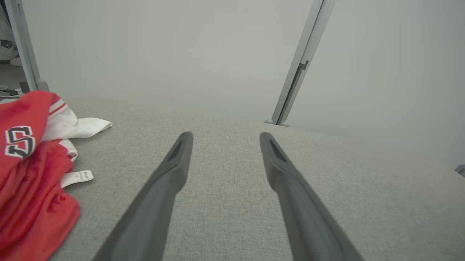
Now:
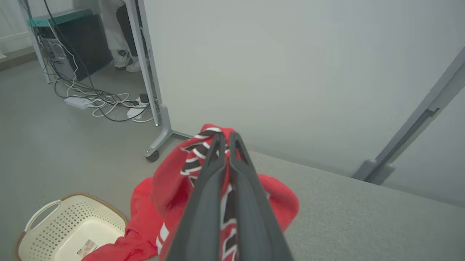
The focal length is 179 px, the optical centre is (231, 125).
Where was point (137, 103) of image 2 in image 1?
[15, 93]
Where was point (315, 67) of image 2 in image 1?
[206, 27]
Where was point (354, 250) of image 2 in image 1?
[225, 153]
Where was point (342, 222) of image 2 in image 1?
[218, 136]
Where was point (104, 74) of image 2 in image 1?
out of view
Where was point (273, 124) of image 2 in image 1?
[176, 95]
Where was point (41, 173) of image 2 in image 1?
out of view
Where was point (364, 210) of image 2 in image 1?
[243, 130]
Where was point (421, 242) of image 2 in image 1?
[294, 147]
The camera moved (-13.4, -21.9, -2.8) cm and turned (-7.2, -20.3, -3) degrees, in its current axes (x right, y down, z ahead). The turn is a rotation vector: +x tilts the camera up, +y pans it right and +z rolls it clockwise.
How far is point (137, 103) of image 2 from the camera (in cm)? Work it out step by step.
In image 1: (15, 93)
Lens distortion: too large to triangulate
Estimated depth ≈ 136.3 cm
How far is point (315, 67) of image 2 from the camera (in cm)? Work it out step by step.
In image 1: (206, 27)
Lens distortion: small
Without the rotation = (206, 27) rotated by (7.2, 20.3, 3) degrees = (277, -7)
Disparity in y = -7 − 67 = -74 px
Pixels from centre = -7 − 125 = -132 px
Depth = (focal length × move down − pixels from centre × move ahead) / disparity = (179 × (-21.9) − (-132) × (-2.8)) / (-74) = (-3920.1 − 369.6) / (-74) = -4289.7 / (-74) = 58.0 cm
